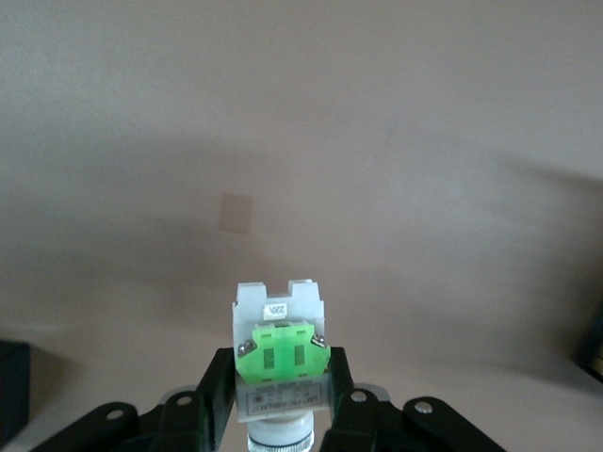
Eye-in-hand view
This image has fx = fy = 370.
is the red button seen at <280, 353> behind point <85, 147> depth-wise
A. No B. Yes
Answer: A
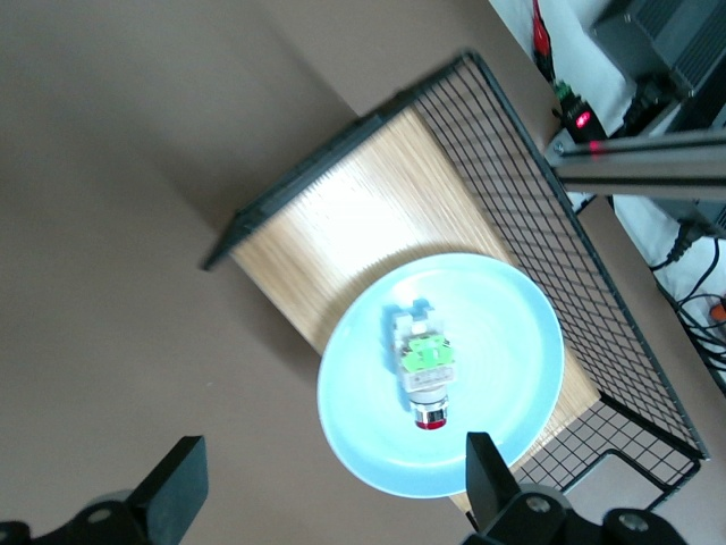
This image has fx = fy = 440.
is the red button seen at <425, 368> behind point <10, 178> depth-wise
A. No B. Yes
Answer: A
